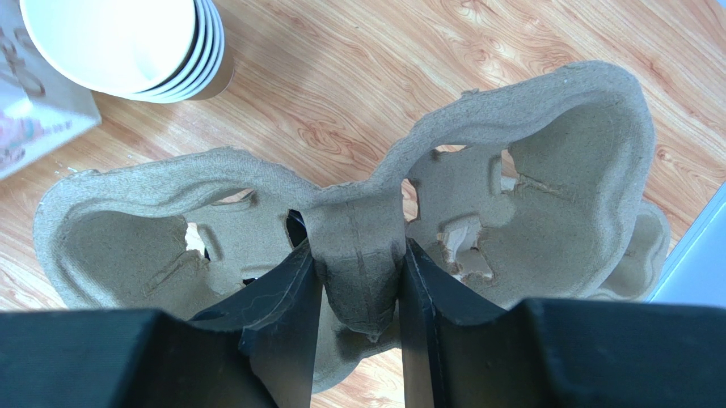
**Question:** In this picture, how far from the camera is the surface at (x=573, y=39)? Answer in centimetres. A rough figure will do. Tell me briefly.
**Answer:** The surface at (x=573, y=39) has a depth from the camera of 37 centimetres.

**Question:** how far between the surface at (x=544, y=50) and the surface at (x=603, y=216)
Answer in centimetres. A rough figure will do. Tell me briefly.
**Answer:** A string stretched from the surface at (x=544, y=50) to the surface at (x=603, y=216) would measure 30 centimetres.

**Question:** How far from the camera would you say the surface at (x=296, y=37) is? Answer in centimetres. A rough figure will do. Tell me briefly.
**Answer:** From the viewpoint of this photo, the surface at (x=296, y=37) is 34 centimetres away.

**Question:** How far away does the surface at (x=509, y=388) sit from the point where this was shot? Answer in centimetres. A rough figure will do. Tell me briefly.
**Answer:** The range from the camera to the surface at (x=509, y=388) is 4 centimetres.

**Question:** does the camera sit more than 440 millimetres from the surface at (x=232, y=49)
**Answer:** nope

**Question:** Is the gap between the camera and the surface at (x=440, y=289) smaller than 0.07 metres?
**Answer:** nope

